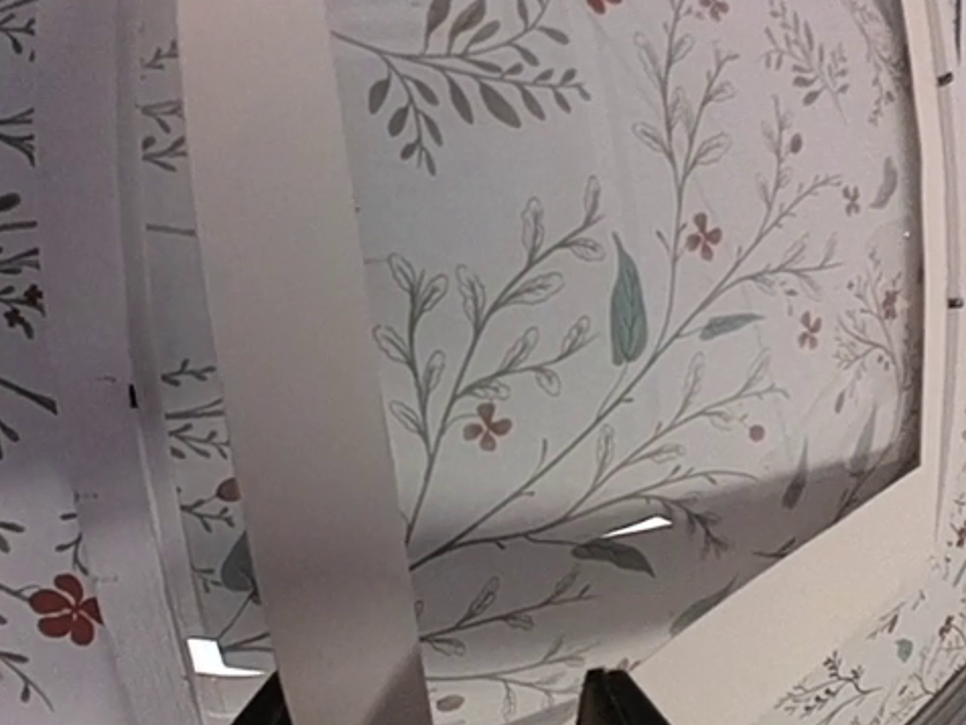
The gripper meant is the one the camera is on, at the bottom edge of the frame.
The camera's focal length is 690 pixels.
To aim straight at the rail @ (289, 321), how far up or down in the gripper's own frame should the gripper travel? 0.055 m up.
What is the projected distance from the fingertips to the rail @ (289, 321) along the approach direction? Approx. 0.013 m.
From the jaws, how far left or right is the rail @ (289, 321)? 0.019 m left.
